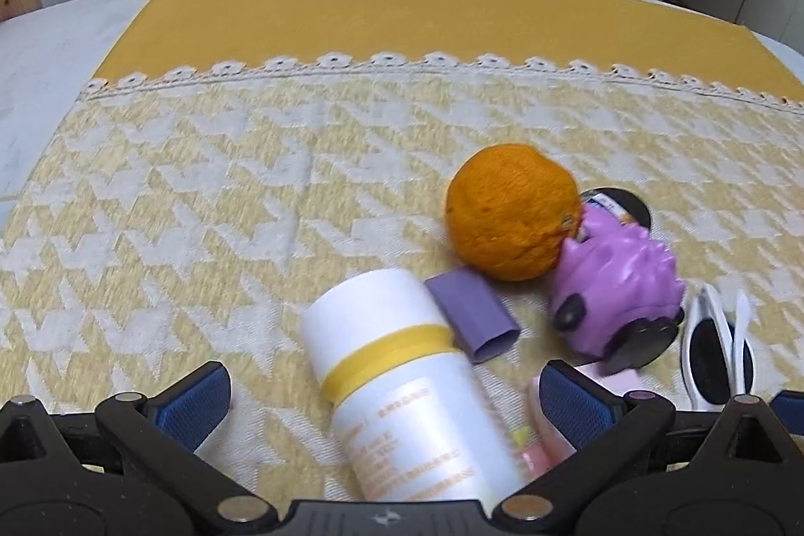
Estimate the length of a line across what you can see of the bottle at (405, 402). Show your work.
Physical size ≈ 4.5 cm
Endpoints: (336, 442), (471, 364)
Size in the image = √((471 - 336)² + (442 - 364)²) = 156 px
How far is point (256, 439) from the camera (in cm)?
15.4
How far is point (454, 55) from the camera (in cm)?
30.7
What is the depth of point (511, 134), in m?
0.258
